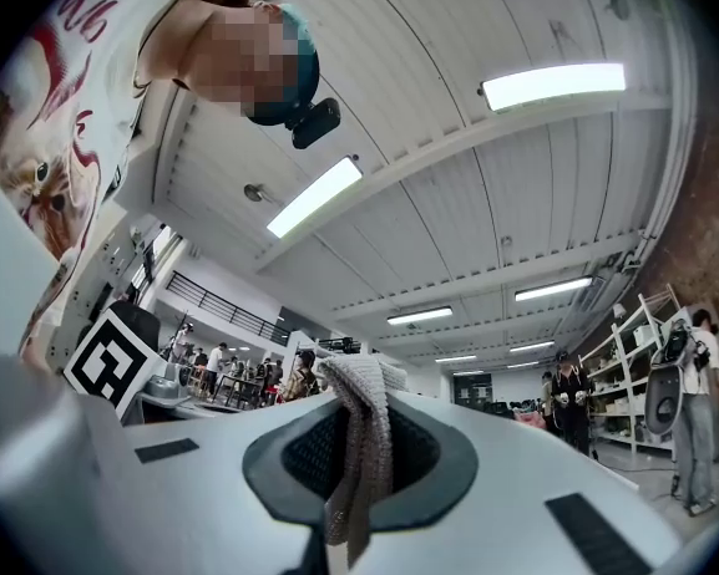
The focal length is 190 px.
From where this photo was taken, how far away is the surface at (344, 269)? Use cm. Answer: It's roughly 306 centimetres from the lens.
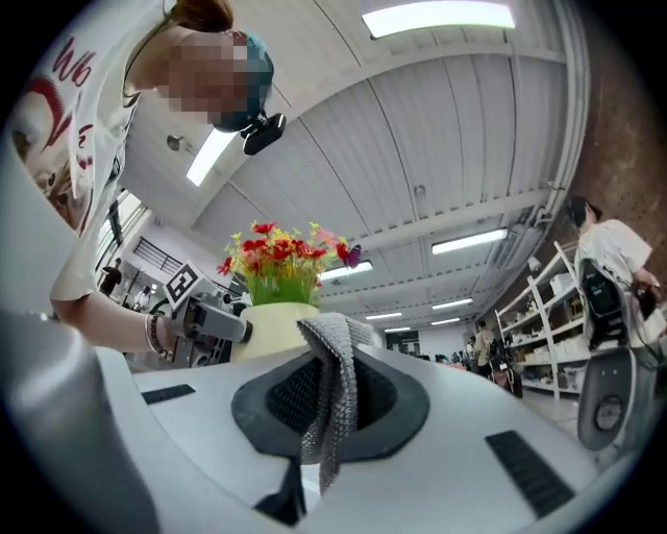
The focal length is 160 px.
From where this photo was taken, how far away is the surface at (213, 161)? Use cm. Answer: It's roughly 121 centimetres from the lens.
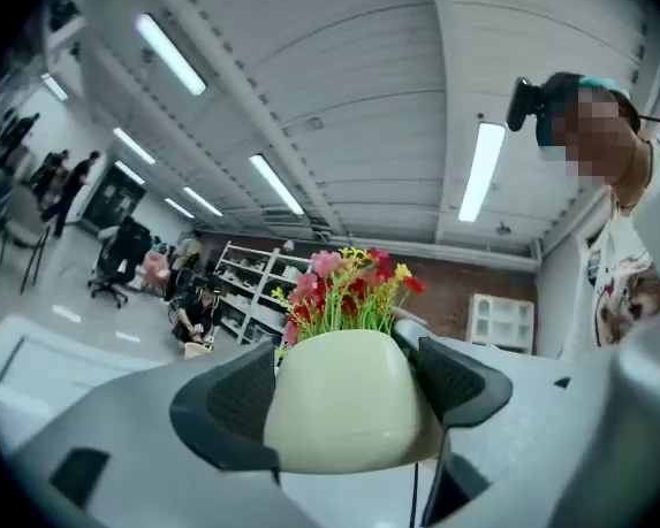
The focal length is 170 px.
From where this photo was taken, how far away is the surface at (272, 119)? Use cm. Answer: It's roughly 175 centimetres from the lens.
